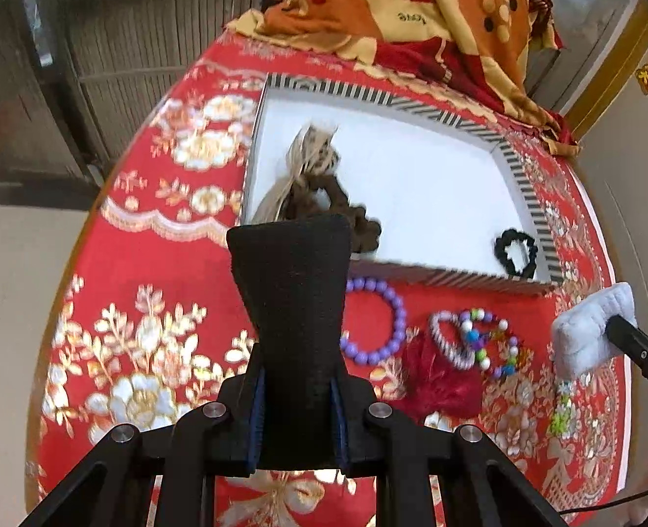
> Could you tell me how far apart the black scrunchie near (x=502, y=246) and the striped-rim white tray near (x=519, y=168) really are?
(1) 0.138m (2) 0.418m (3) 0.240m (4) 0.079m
(1) 0.138m
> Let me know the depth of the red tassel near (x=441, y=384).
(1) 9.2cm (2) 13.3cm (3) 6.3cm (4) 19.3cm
(4) 19.3cm
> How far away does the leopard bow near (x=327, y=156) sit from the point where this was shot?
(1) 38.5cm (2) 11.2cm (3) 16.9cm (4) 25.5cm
(4) 25.5cm
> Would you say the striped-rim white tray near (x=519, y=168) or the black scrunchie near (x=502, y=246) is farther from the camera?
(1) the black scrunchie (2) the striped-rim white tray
(2) the striped-rim white tray
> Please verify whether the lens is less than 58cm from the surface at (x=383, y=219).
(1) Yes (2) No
(1) Yes
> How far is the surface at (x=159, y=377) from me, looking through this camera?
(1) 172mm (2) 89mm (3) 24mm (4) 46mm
(1) 172mm
